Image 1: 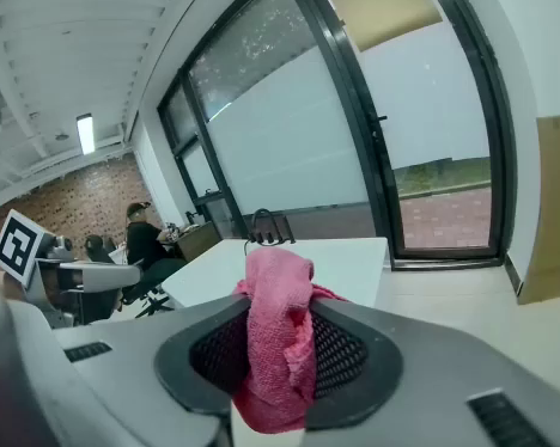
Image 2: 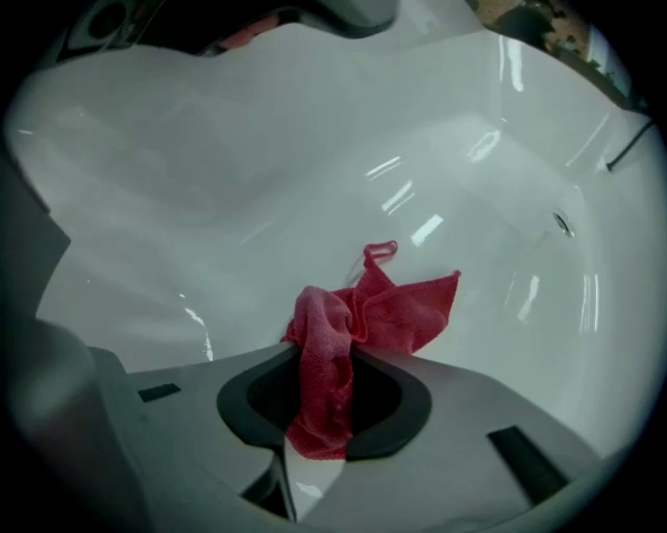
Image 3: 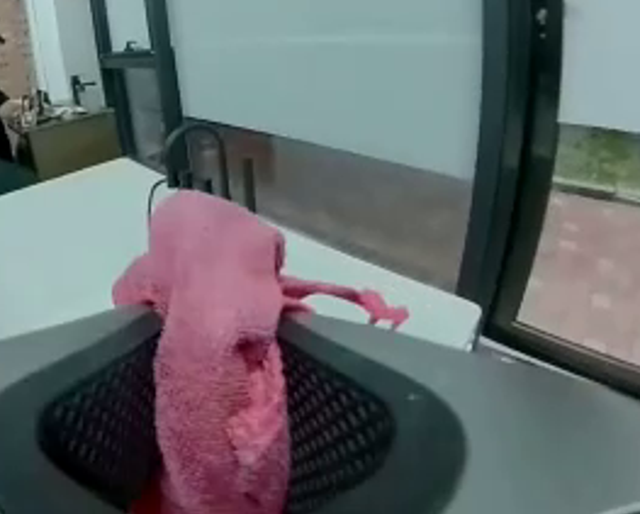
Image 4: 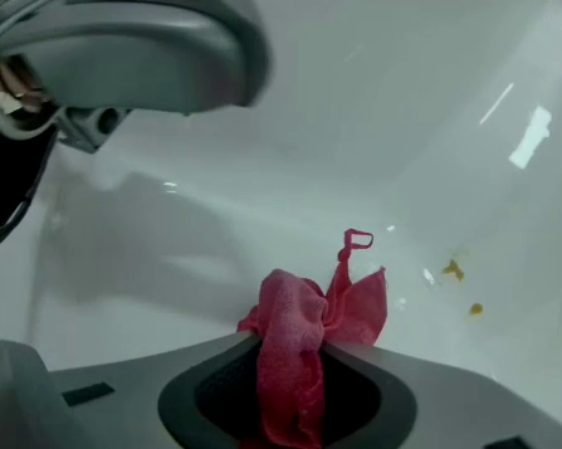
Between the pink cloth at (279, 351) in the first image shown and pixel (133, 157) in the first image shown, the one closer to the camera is the pink cloth at (279, 351) in the first image shown.
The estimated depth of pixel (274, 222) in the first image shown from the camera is 1.18 meters.
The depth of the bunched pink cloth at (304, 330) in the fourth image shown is 0.09 meters.
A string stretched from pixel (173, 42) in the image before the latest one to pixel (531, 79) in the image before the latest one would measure 1.57 meters.
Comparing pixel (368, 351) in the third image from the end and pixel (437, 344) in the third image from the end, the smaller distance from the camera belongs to pixel (368, 351) in the third image from the end.
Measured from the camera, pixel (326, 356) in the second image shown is 0.09 meters away.
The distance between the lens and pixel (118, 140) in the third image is 1.55 meters.
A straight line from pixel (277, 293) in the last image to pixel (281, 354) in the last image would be 0.03 meters long.
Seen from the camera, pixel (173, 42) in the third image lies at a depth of 1.50 meters.
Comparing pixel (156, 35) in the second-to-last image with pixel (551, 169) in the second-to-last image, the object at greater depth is pixel (156, 35) in the second-to-last image.
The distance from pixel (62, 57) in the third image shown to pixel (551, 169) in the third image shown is 2.60 meters.
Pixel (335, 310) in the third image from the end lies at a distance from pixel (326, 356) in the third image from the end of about 0.03 meters.
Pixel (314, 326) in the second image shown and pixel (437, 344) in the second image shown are 0.13 meters apart.
